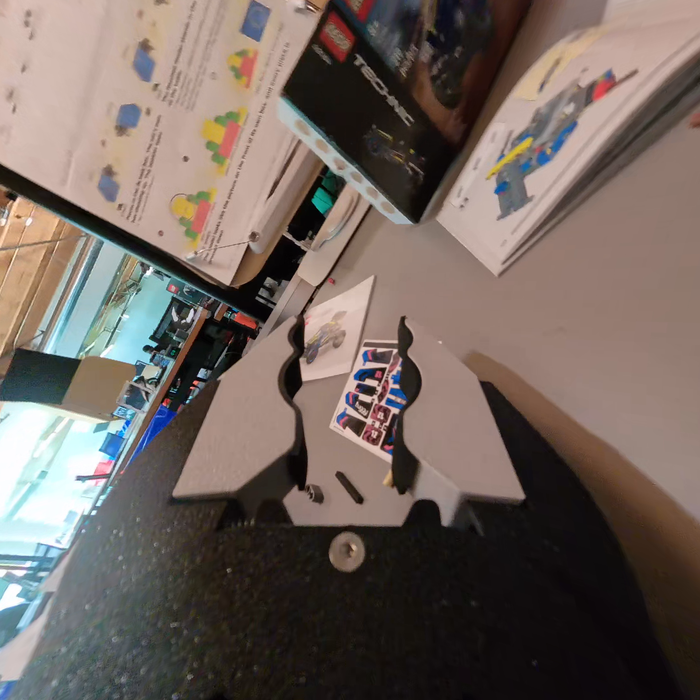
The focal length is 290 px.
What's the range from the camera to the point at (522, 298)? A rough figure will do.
15 cm.
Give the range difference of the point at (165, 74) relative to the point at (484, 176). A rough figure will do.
The gap is 11 cm.
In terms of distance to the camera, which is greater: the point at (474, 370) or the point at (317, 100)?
That's the point at (317, 100).
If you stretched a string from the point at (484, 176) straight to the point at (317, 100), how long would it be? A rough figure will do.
I'd say 13 cm.
